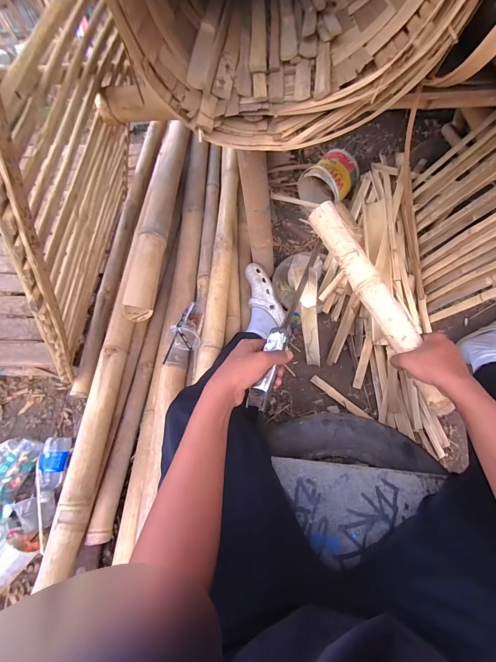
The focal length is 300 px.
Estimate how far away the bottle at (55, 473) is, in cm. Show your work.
Edge pixels: (64, 437), (42, 502)
True size: about 19.0 cm
Size in pixels = sqrt((64 - 42)^2 + (502 - 437)^2) = 69 px
Distance from the camera = focal length * true size / size in pixels = 300 * 19.0 / 69 = 82.6 cm
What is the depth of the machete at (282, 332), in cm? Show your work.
Edge pixels: (319, 240), (259, 411)
True size: about 30.7 cm
Size in pixels = sqrt((319 - 259)^2 + (411 - 240)^2) = 181 px
Distance from the camera = focal length * true size / size in pixels = 300 * 30.7 / 181 = 50.9 cm
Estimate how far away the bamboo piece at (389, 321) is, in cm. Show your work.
Edge pixels: (318, 207), (452, 411)
True size: about 41.6 cm
Size in pixels = sqrt((452 - 318)^2 + (411 - 207)^2) = 244 px
Distance from the camera = focal length * true size / size in pixels = 300 * 41.6 / 244 = 51.1 cm
